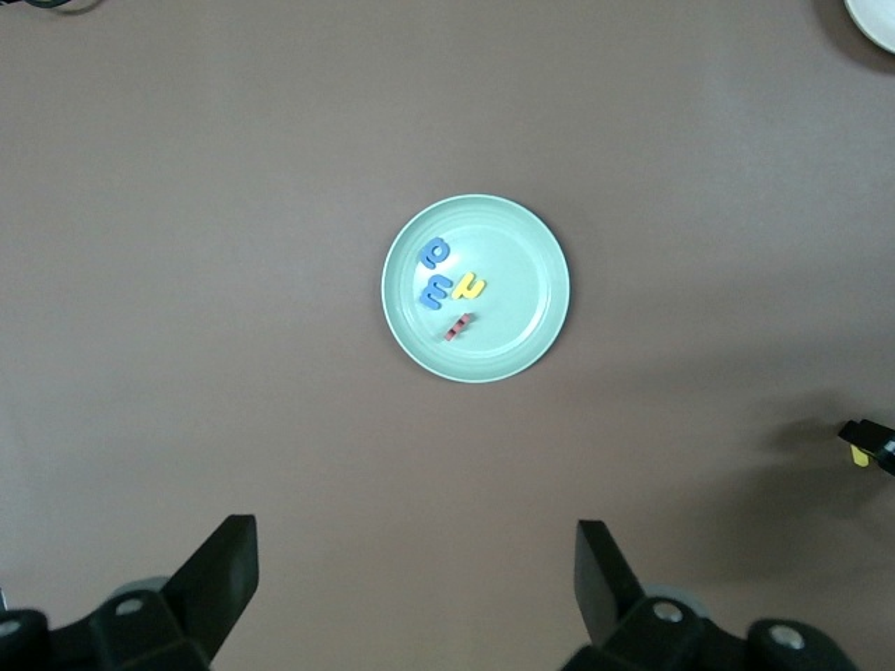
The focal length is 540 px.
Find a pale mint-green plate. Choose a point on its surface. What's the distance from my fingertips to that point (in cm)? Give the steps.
Where the fingertips would meet: pixel (417, 546), depth ≈ 16.4 cm
Pale mint-green plate: pixel (498, 241), depth ≈ 58.5 cm
Ahead = object depth - fingertip depth = 58.5 - 16.4 = 42.1 cm
Right of the fingertips ≈ 6.1 cm
Down from the fingertips ≈ -17.0 cm
Total distance = √(ahead² + right² + down²) = √(42.1² + 6.1² + (-17.0)²) = 45.8 cm
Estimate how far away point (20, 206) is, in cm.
64.2
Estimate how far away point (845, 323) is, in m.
0.562
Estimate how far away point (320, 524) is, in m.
0.656
